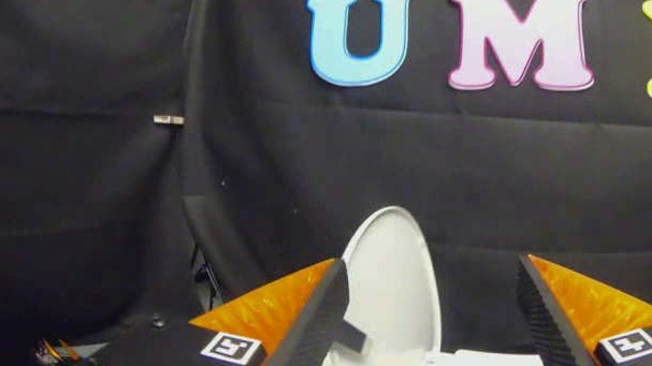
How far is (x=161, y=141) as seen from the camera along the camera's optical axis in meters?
1.071

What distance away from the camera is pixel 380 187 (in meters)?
0.879

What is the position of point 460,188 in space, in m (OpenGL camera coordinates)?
(0.311, -0.020, -0.784)

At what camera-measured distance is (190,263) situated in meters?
1.216

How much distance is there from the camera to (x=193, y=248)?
1.231m

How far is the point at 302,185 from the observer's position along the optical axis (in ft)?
3.258

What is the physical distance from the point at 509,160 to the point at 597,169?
0.706ft

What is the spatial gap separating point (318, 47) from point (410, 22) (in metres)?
0.262

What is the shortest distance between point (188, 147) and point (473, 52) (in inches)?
37.26

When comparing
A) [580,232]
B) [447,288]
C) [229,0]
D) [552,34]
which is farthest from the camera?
[229,0]

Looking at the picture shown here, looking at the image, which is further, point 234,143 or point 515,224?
point 234,143

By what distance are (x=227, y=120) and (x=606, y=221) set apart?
3.658 feet

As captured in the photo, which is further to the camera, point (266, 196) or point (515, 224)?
point (266, 196)

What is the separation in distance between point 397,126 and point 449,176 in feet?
0.610

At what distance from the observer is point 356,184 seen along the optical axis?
2.984 ft

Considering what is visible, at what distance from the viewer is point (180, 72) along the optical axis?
3.565 ft

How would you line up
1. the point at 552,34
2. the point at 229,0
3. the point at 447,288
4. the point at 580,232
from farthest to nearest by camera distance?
1. the point at 229,0
2. the point at 447,288
3. the point at 580,232
4. the point at 552,34

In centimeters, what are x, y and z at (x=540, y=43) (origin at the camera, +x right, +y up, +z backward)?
(46.7, 35.3, -61.6)

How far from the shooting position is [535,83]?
25.35 inches

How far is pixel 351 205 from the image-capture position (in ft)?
3.059

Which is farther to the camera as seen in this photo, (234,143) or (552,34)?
(234,143)

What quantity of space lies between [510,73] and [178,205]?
1.120 m

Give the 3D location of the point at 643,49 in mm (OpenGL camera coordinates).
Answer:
(706, 328, -497)
